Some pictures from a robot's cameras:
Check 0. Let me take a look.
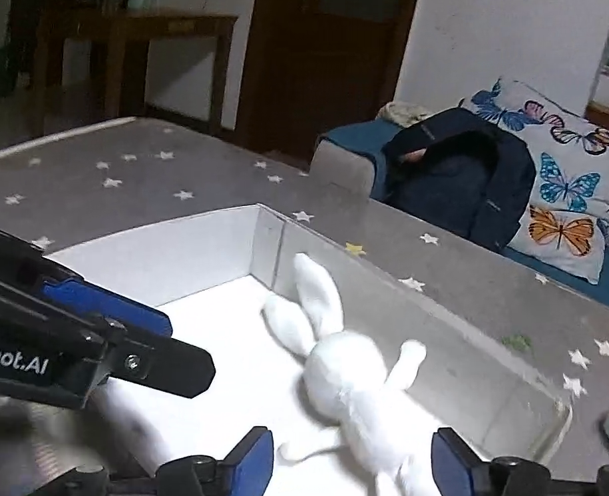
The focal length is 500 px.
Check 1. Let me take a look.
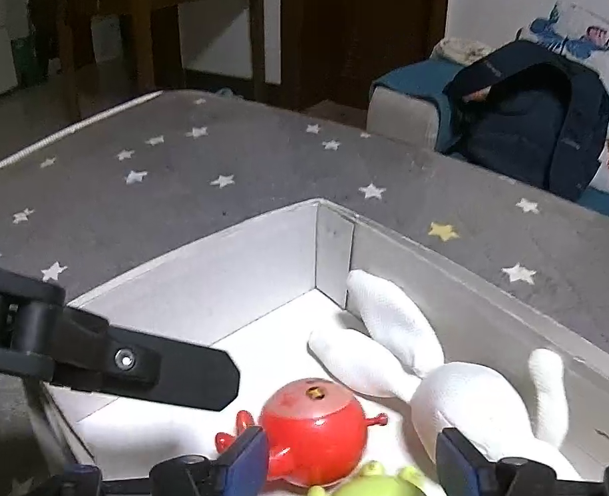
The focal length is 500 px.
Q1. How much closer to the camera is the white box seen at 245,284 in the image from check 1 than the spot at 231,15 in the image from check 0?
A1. 2110 millimetres.

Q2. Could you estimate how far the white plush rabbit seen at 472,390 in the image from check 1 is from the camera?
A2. 196 millimetres.

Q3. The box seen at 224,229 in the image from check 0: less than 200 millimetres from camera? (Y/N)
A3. N.

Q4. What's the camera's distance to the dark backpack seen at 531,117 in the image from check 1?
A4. 1091 millimetres.

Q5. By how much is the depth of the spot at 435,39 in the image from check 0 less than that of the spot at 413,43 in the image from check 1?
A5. 291 millimetres.

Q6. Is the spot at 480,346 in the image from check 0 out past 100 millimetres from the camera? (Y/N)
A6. Y.

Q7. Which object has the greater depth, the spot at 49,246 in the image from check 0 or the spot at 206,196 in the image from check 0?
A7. The spot at 206,196 in the image from check 0.

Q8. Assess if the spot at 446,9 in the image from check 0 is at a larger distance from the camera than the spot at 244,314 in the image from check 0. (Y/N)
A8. Y.

